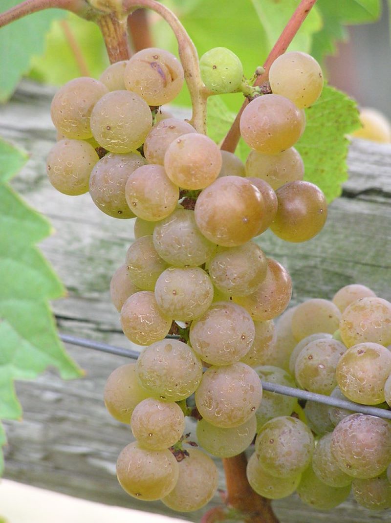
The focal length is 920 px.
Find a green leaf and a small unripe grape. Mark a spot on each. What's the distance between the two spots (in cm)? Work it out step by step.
Green leaf: pixel (328, 140), depth ≈ 26.5 cm
Small unripe grape: pixel (221, 70), depth ≈ 20.9 cm
Offset across the image ≈ 3.3 cm
Depth offset = 26.5 − 20.9 = 5.6 cm
Straight-line distance = √(offset across the image² + depth offset²) = √(3.3² + 5.6²) = 6.5 cm
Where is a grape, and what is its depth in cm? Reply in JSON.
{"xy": [229, 211], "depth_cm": 19.4}
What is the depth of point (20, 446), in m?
0.295
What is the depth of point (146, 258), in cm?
21.0
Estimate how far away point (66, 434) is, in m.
0.291
